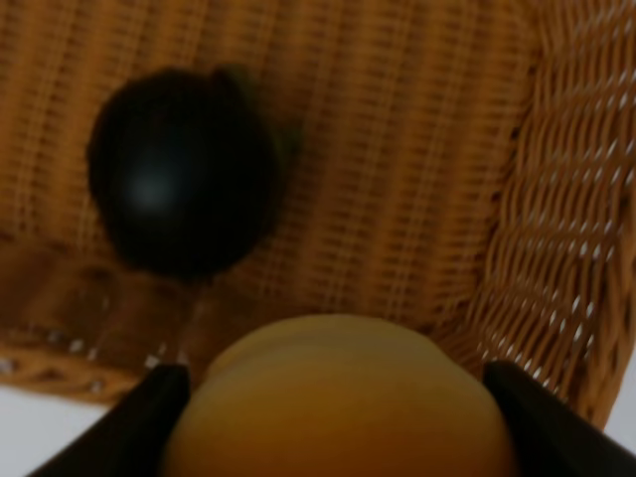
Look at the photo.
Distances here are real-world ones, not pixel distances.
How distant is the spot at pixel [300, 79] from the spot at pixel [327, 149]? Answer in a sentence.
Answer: From the spot at pixel [327, 149] to the spot at pixel [300, 79] it is 0.029 metres.
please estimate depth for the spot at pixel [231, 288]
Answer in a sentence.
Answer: The spot at pixel [231, 288] is at a depth of 0.234 metres.
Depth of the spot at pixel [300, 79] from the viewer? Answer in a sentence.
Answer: The distance from the camera to the spot at pixel [300, 79] is 0.236 metres.
